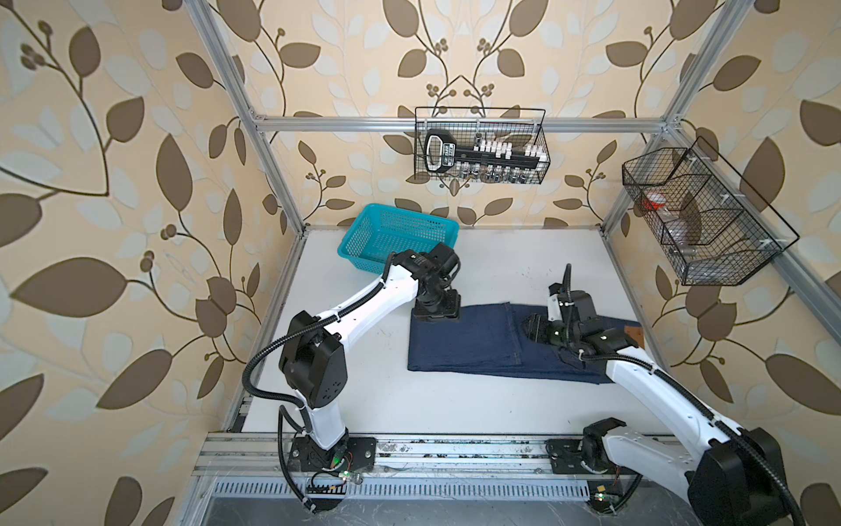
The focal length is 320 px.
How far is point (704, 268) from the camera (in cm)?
65.0
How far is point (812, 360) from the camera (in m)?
0.589
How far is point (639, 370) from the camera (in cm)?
52.7
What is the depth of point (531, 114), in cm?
91.2
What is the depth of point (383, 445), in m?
0.773
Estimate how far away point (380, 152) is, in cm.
101.8
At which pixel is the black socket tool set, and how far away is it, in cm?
(481, 159), 86.0 cm
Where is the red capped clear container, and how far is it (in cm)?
(655, 200), 82.5 cm
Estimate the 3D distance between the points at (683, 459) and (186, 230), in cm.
102.8
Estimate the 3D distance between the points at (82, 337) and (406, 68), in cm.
84.6
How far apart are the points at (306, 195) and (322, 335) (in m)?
0.802
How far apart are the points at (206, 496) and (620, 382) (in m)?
0.887
